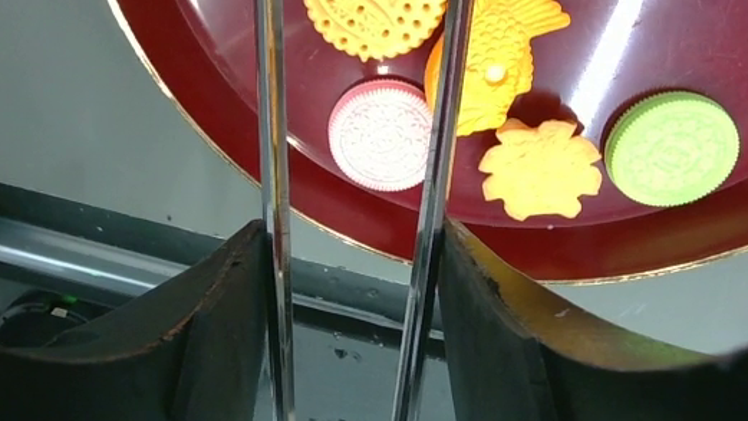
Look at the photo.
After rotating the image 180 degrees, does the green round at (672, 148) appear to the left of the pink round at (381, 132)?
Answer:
yes
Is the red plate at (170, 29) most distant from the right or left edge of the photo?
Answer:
right
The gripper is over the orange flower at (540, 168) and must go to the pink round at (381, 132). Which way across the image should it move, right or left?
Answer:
left
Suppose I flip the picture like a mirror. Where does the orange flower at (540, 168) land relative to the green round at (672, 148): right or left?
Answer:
right
